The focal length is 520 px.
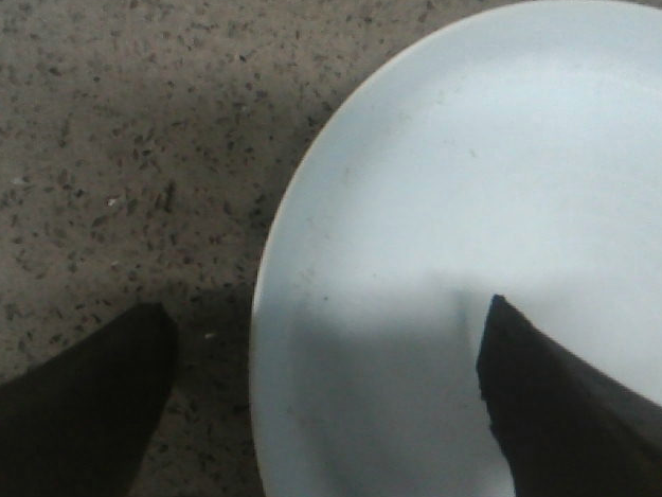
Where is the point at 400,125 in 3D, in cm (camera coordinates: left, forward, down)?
(-1.9, 14.0, -3.3)

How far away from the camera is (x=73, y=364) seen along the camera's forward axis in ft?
0.28

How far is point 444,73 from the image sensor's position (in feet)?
0.46

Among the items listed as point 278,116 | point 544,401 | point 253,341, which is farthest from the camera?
point 278,116

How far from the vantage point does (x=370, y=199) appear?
5.54 inches

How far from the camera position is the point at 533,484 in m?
0.09

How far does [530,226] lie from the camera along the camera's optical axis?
15.2 centimetres

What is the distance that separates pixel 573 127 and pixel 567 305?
0.05 metres

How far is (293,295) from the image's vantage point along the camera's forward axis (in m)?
0.13

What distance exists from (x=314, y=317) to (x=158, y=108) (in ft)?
0.23

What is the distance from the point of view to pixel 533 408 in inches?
3.73

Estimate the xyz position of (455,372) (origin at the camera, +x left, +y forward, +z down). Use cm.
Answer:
(-3.4, 14.3, 3.4)

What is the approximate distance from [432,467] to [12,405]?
102mm

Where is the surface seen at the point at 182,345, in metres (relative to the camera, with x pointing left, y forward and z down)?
(0.038, 0.134, 0.025)

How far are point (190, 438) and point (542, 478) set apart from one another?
82 mm

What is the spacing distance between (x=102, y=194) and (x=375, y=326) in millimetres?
81

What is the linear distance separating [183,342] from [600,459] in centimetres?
9.6

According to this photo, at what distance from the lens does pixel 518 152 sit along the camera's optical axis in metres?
0.15

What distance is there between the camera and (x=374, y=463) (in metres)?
0.13

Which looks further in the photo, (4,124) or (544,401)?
(4,124)

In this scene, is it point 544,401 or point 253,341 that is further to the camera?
point 253,341

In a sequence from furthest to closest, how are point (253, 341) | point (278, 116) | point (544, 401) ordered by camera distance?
point (278, 116)
point (253, 341)
point (544, 401)

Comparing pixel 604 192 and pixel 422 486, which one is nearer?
pixel 422 486
